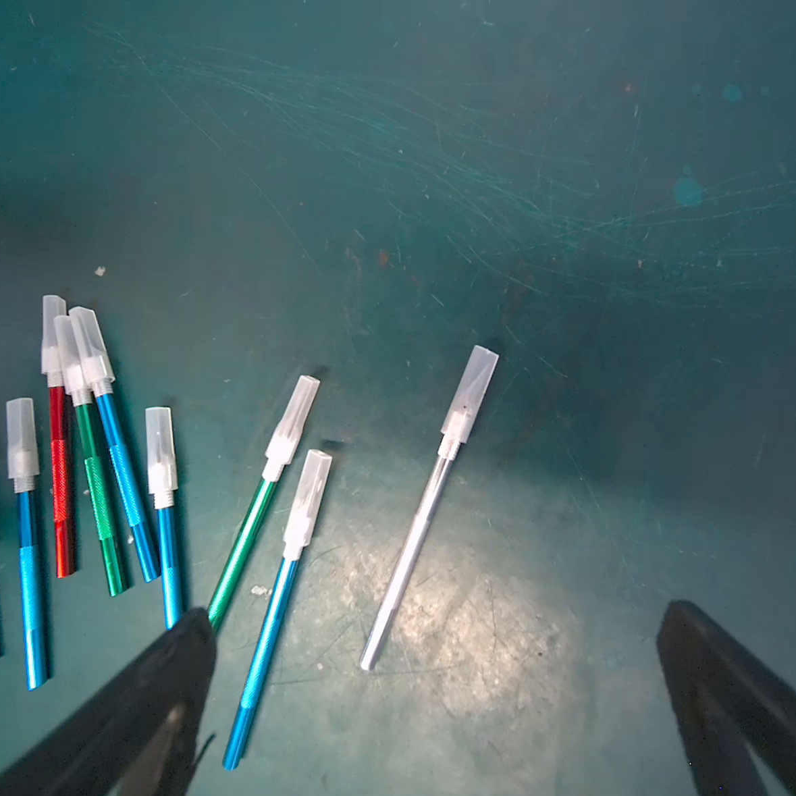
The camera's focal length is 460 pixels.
- If this photo were flipped horizontally, left to right, would the whitish knife located at (x=414, y=540) be on the right or left side of the translucent whitish protective cap located at (x=23, y=439)?
= left
- Turned a quarter turn clockwise, would the whitish knife located at (x=414, y=540) sit above the red knife located at (x=61, y=493) in the picture?
= no
- To keep the translucent whitish protective cap located at (x=23, y=439) in view, which half of the photo should you cover, the right or left?
= right
- Do you agree or disagree: the gripper isn't to the left of the red knife located at (x=61, y=493) in the wrist camera image.
= agree
